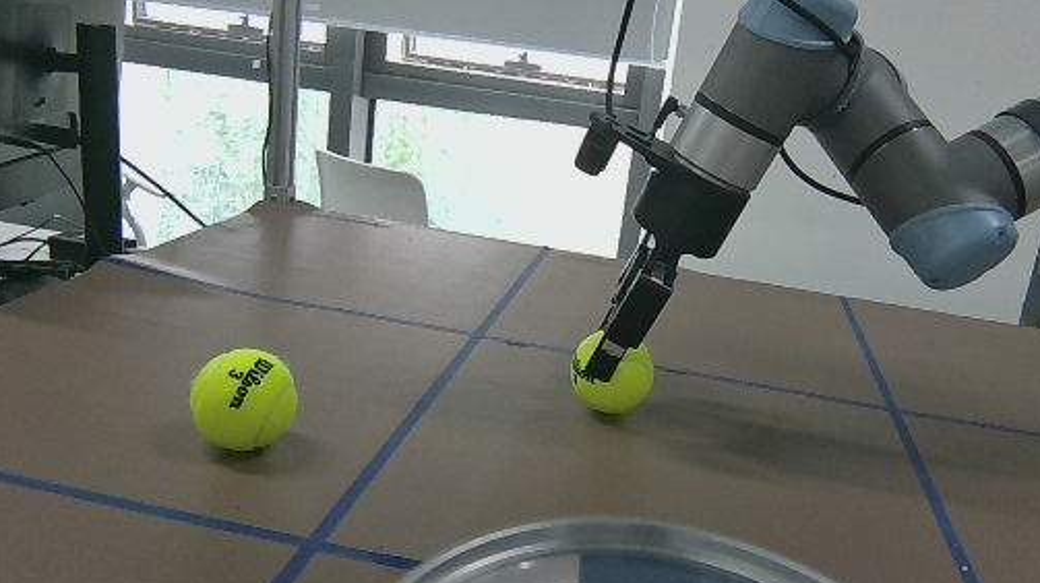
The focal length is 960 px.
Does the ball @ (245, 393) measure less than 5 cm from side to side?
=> Nope.
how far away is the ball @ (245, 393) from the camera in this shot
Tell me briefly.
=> The range from the camera to the ball @ (245, 393) is 62.5 cm.
